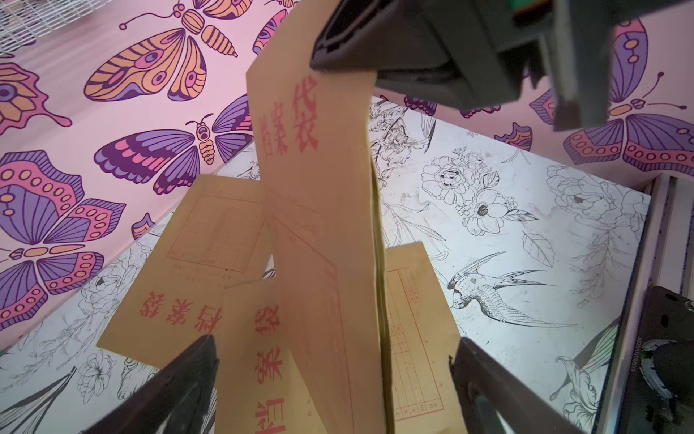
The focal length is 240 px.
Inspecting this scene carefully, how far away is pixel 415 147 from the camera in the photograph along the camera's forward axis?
1.732ft

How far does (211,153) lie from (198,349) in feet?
1.852

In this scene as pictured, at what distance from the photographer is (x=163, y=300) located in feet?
1.358

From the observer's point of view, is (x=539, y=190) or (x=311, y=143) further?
(x=539, y=190)

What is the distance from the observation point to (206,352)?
9.0 cm

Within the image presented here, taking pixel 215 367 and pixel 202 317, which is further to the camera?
pixel 202 317

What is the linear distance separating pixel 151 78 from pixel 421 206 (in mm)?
522

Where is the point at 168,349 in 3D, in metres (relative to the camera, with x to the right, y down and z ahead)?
(-0.255, 0.196, 0.373)

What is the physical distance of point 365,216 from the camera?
0.117 meters

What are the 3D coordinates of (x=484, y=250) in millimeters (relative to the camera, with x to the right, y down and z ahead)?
(240, 56, 393)

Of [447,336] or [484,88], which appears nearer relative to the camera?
[484,88]

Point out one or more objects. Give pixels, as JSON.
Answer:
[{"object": "file bag", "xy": [318, 188]}]

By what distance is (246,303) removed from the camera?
0.393 meters

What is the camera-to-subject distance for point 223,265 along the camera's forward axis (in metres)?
0.437

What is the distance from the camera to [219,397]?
33.2cm

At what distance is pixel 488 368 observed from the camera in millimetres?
75

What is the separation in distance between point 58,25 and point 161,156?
21.0 cm

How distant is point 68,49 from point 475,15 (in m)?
0.525
